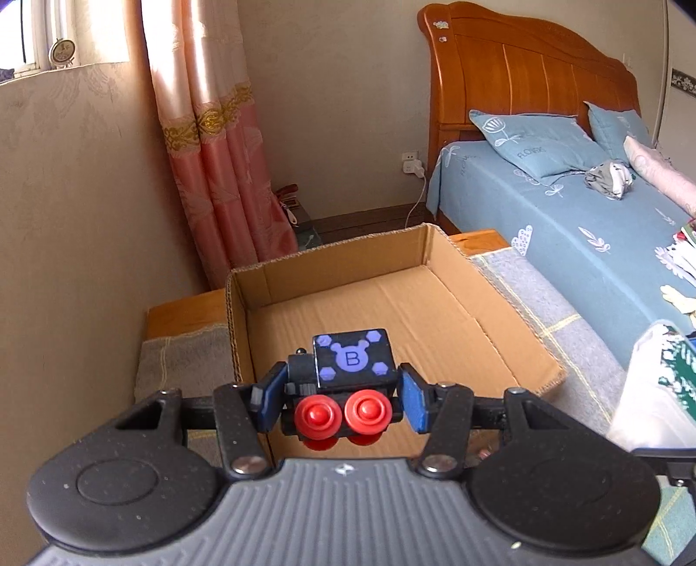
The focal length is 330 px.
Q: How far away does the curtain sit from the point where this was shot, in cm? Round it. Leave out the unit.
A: 53
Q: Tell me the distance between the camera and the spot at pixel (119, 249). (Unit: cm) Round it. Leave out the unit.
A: 35
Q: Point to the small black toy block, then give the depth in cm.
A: (344, 383), 13 cm
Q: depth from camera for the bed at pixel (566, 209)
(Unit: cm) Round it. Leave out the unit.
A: 76
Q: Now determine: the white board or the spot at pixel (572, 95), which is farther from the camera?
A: not in frame
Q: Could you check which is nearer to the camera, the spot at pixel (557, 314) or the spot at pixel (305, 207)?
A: spot at pixel (557, 314)
